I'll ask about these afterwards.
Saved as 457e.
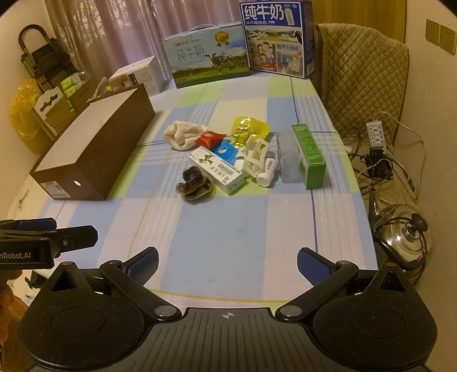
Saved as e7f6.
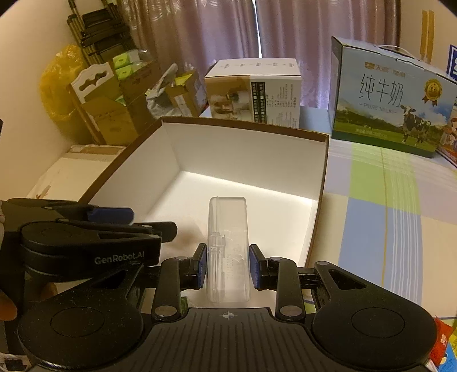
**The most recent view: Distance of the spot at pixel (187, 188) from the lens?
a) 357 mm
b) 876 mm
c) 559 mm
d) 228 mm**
a)

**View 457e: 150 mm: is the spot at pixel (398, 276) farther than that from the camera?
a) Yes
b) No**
b)

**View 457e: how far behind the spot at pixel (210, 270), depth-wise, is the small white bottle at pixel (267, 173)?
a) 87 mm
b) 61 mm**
b)

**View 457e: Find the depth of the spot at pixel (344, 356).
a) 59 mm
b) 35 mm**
b)

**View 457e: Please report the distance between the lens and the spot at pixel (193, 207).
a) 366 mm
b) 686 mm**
a)

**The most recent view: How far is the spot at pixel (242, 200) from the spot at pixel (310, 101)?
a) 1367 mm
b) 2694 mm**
a)

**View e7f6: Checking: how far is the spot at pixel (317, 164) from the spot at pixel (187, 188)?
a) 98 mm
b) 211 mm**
b)

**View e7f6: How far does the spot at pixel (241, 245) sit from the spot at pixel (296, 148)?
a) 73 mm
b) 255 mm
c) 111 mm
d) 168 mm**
d)

